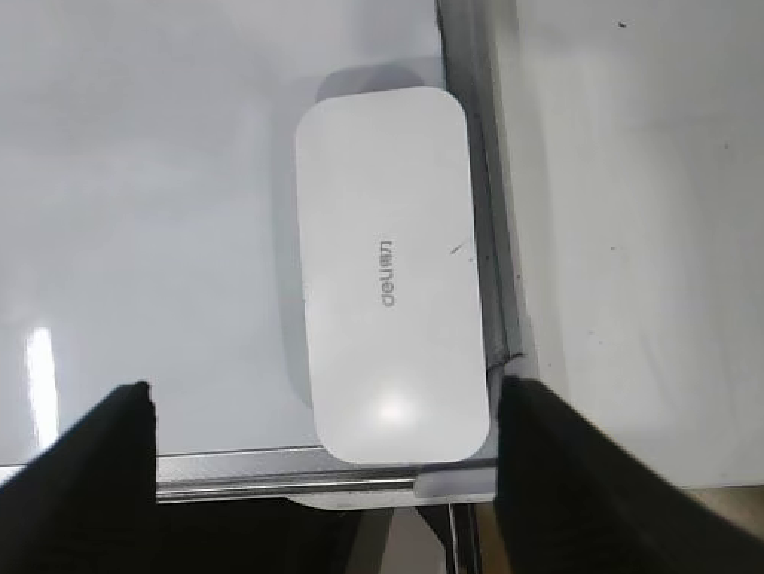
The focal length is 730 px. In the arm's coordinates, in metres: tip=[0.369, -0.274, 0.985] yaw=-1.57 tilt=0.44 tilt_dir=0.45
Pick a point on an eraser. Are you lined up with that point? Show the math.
Eraser: pixel (391, 275)
Spot straight below the gripper: (393, 332)
Error right in the picture ≈ -0.001 m
Error up in the picture ≈ 0.021 m
Picture right, in the arm's axes = (cos(yaw), sin(yaw)) = (cos(-1.57), sin(-1.57)) = (0.001, -1.000)
Picture up, in the arm's axes = (-sin(yaw), cos(yaw)) = (1.000, 0.001)
Move = error right × picture right + error up × picture up = -0.001 × (0.001, -1.000) + 0.021 × (1.000, 0.001) = (0.021, 0.001) m
New position = tip + move = (0.369, -0.274) + (0.021, 0.001) = (0.390, -0.273) m
Distance to move = √(0.021² + 0.001²) = 0.021 m
Lined up (within 0.02 m)? 0.021 ≥ 0.02, so no
